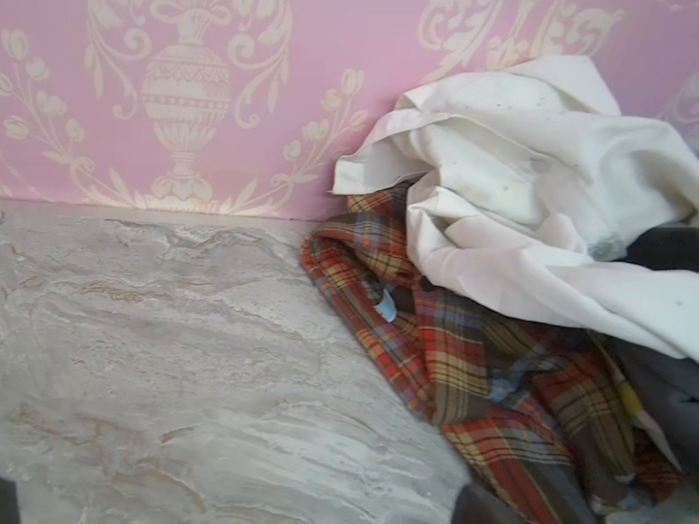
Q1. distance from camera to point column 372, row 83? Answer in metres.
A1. 0.431

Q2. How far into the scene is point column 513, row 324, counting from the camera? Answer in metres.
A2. 0.396

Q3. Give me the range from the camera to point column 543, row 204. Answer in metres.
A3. 0.397

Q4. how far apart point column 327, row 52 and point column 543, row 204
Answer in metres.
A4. 0.210

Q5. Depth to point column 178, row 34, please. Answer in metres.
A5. 0.351

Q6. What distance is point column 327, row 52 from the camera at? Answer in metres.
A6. 0.400

